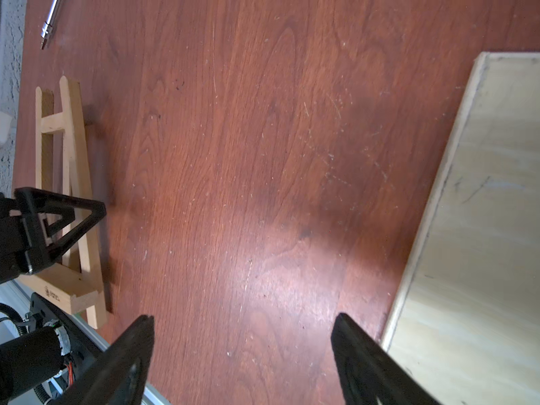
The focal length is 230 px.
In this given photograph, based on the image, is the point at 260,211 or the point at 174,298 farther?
the point at 174,298

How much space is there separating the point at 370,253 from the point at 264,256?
0.248 feet

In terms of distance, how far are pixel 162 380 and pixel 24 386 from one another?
0.178 metres

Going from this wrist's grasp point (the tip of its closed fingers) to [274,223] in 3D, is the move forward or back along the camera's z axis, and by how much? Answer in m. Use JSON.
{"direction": "forward", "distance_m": 0.085}

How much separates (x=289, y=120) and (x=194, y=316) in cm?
18.5

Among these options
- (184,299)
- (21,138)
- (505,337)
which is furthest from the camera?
(21,138)

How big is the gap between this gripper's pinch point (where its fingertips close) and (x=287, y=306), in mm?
89

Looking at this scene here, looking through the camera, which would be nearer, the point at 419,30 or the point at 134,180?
the point at 419,30

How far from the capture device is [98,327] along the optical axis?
0.804 ft

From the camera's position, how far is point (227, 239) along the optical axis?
0.197m

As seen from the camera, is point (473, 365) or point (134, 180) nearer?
point (473, 365)

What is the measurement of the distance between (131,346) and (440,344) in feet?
0.522

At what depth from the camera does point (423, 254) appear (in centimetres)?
14.2

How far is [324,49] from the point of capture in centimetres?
16.5

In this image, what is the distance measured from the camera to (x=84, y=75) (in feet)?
0.884

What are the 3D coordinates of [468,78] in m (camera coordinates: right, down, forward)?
(0.108, -0.064, 0.137)

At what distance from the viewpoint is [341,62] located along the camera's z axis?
6.34 inches

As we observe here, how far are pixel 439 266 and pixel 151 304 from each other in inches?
9.79

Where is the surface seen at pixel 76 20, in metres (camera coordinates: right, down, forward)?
(-0.261, -0.229, 0.275)

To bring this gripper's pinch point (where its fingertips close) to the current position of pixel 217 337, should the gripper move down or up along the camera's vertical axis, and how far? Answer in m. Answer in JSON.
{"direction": "down", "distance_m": 0.064}

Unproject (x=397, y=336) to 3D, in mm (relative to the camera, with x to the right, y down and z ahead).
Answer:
(76, 75, 147)

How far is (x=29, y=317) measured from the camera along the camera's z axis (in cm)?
30.6

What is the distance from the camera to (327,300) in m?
0.166

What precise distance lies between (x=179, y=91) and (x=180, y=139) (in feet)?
0.145

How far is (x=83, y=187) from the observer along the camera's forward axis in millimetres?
237

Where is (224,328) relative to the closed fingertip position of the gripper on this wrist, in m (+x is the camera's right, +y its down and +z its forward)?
(-0.031, 0.055, 0.104)

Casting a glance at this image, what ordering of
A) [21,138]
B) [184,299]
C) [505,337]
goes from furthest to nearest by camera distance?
[21,138] > [184,299] > [505,337]
